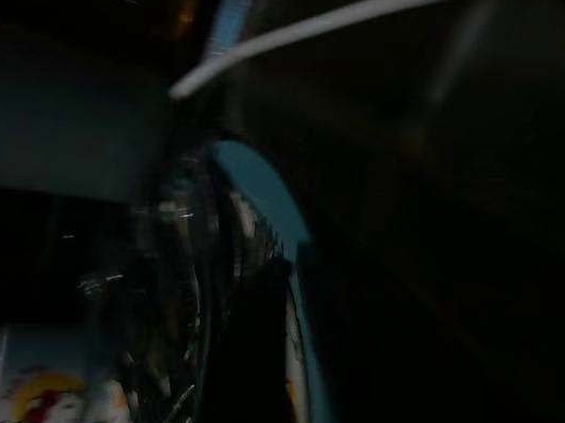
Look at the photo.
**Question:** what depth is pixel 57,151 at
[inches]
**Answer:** About 11.9 inches.

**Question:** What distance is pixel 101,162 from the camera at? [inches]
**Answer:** Estimated at 12.5 inches.

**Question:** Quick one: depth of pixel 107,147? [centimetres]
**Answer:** It's about 31.6 centimetres away.

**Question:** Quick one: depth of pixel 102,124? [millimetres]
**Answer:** Looks like 312 millimetres.

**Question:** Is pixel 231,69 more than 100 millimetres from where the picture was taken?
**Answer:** Yes.

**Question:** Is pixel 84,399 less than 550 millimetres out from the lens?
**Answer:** Yes.

